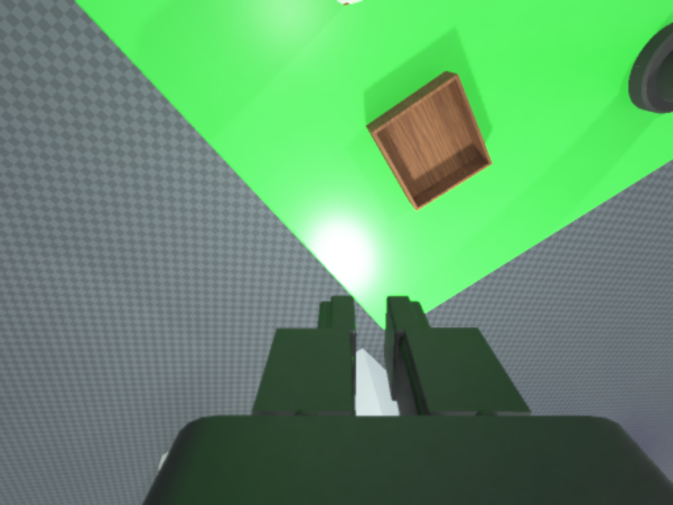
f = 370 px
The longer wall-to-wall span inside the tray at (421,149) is 0.098 m.
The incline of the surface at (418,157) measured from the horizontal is 0 deg.
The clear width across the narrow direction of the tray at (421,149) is 0.088 m.
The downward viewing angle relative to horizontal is 57 deg.
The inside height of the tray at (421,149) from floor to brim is 0.025 m.
